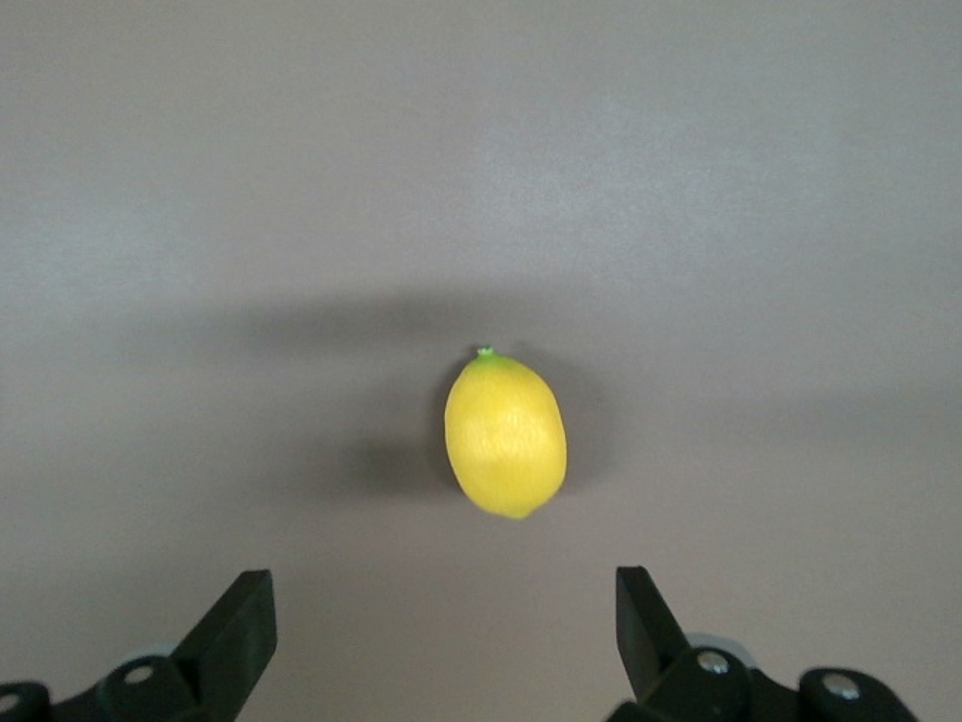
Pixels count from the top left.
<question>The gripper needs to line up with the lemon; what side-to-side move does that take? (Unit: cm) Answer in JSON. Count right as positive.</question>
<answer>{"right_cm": 2.2}</answer>
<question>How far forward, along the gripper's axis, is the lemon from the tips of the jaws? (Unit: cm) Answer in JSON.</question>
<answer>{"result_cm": 11.0}</answer>
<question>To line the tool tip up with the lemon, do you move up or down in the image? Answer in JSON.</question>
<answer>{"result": "up"}</answer>
